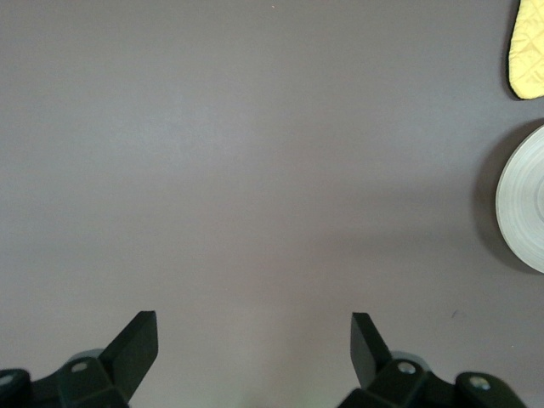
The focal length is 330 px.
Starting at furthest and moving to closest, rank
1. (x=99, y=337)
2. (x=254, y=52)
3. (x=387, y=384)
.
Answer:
(x=99, y=337) → (x=254, y=52) → (x=387, y=384)

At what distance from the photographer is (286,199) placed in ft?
2.088

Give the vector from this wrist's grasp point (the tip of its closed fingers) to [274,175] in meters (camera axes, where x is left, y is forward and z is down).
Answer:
(-0.009, 0.467, -0.124)

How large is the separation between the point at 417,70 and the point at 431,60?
0.095 ft

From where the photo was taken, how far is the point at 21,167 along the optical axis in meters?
0.647

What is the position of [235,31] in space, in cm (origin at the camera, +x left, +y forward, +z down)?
(7.1, 59.8, -32.3)

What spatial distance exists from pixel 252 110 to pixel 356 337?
21.14 inches

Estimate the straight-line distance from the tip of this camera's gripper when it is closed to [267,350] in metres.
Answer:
0.569

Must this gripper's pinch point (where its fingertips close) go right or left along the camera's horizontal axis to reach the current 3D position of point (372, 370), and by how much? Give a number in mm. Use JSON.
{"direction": "right", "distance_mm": 45}

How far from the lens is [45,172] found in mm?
647

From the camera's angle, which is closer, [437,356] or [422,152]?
[422,152]

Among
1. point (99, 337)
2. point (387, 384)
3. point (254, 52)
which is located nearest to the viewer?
point (387, 384)

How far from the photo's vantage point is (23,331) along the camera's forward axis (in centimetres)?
69.6

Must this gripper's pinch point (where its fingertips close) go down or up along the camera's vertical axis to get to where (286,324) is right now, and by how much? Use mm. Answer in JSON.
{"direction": "down", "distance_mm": 176}

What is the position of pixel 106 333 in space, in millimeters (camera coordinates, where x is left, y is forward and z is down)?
(355, 690, 266)

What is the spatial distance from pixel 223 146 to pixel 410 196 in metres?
0.368

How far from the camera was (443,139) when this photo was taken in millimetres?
612

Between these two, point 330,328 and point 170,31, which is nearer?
point 170,31

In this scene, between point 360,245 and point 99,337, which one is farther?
point 99,337

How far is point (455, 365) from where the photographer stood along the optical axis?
0.672 meters

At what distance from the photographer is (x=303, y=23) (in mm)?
592

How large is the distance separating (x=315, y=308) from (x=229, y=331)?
185 millimetres

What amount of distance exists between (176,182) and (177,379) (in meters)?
0.421

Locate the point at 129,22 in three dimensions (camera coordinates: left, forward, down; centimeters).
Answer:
(26.8, 60.3, -34.2)

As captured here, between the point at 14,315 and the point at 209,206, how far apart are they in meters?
0.485

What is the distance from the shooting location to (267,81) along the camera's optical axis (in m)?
0.608

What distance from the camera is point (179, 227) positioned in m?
0.652
